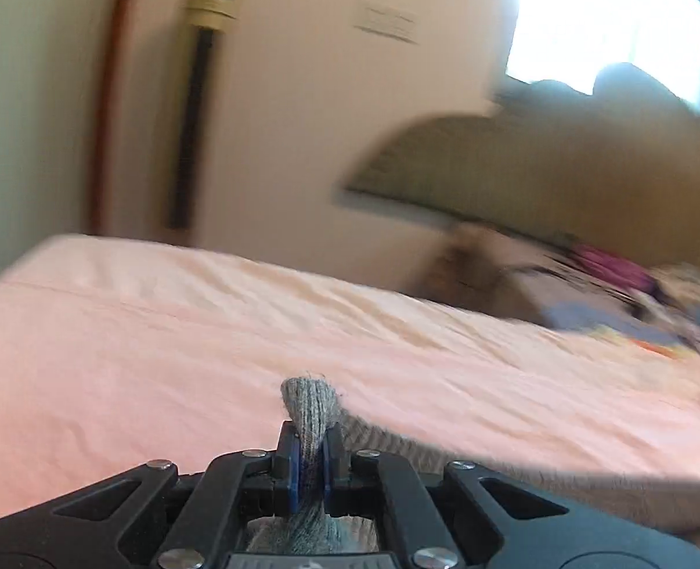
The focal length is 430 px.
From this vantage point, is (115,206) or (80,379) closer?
(80,379)

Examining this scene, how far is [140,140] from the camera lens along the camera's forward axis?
1.123m

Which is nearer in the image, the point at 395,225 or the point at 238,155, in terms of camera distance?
the point at 238,155

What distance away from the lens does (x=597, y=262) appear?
130.3 cm

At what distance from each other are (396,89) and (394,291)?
2.094 feet

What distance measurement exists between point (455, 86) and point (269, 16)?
1.890ft

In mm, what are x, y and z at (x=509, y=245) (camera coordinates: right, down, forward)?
(449, -115, 1161)

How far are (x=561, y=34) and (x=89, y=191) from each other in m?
1.610

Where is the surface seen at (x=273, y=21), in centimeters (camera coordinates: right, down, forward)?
(-19.2, -74.3, 104.1)

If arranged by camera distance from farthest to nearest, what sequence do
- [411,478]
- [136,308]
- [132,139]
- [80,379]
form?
1. [132,139]
2. [136,308]
3. [80,379]
4. [411,478]

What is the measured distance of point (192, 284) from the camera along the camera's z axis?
45.4 cm

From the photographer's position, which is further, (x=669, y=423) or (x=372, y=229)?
(x=372, y=229)

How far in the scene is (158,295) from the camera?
16.27 inches

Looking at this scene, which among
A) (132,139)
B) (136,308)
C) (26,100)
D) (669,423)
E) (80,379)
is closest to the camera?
(80,379)

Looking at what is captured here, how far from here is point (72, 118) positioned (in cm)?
92.4

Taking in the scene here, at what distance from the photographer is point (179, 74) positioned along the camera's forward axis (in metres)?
0.883

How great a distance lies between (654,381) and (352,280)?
0.976 metres

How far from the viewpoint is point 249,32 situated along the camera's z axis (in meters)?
1.042

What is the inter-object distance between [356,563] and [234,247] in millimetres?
1305

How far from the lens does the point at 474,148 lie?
4.070ft

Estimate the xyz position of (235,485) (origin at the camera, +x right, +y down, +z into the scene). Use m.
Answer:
(-0.023, 0.040, 0.078)

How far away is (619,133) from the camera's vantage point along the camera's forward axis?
49.34 inches

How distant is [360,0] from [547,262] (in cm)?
89.7
